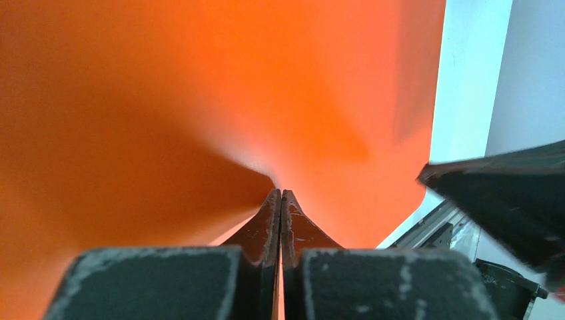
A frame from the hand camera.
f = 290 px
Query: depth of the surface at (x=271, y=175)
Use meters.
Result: 0.144 m.
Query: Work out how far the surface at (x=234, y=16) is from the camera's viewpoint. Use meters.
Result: 0.115 m.
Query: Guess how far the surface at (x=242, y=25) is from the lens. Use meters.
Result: 0.117 m.
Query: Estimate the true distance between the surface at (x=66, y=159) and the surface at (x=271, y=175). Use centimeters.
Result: 8.3 cm.
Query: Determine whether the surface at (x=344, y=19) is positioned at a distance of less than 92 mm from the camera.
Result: No.
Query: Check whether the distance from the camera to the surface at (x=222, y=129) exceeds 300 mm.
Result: No.
